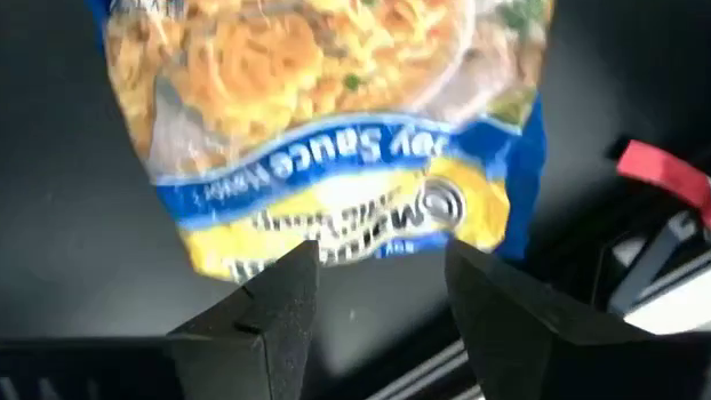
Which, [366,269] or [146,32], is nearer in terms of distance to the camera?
[146,32]

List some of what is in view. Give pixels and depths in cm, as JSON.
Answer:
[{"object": "blue-and-yellow noodle packet", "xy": [334, 129], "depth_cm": 11.0}]

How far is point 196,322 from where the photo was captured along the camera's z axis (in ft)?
0.204

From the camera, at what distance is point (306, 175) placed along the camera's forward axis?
119 mm

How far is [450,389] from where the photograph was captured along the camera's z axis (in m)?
0.254

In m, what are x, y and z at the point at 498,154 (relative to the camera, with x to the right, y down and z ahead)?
(0.050, -0.016, 0.129)

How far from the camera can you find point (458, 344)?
228mm

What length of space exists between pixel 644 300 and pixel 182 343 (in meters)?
0.253

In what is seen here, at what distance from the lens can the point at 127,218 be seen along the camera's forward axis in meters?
0.158

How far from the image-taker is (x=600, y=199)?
0.178 m

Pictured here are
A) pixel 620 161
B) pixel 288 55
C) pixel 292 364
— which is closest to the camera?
pixel 292 364

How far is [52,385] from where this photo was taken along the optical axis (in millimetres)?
35

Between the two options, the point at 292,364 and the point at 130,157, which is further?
the point at 130,157

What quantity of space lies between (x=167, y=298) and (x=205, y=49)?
0.467 feet

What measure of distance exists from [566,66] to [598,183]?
65 millimetres

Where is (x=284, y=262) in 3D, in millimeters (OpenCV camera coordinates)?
(-17, 15, 89)

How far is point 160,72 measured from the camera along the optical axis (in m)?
0.101

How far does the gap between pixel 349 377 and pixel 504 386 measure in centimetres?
20.3
